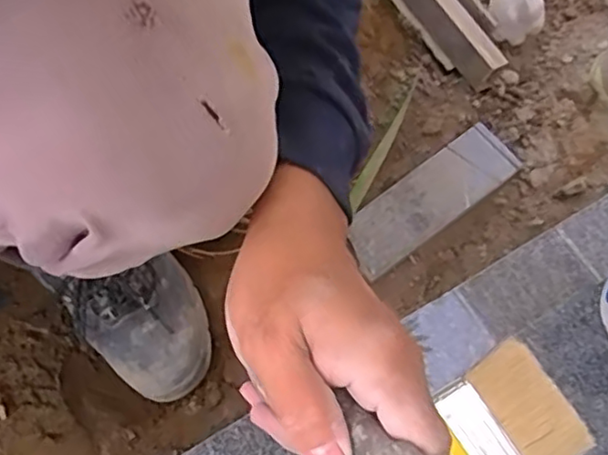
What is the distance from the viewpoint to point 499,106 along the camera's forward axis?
2.451ft

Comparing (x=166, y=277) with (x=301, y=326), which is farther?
(x=166, y=277)

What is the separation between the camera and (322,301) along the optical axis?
0.798 feet

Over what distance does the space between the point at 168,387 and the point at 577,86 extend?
0.55 m

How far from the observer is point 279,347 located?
24.2cm

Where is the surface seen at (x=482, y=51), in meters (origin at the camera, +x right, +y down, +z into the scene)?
(0.195, -0.188, 0.737)

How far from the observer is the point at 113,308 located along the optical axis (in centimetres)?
58.7

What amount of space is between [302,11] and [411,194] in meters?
0.40

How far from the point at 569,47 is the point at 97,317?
604mm

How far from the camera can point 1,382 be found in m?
0.60

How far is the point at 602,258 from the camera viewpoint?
22.33 inches

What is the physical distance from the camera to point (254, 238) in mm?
277

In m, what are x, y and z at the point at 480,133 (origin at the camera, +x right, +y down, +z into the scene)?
(0.190, -0.097, 0.716)

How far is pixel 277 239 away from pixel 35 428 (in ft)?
1.47

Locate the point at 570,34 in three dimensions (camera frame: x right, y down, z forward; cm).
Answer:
(30.7, -21.9, 78.4)

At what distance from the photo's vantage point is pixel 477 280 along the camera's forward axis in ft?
1.84

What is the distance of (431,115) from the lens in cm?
74.3

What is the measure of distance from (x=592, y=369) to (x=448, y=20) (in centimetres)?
42.2

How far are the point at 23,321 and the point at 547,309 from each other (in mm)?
496
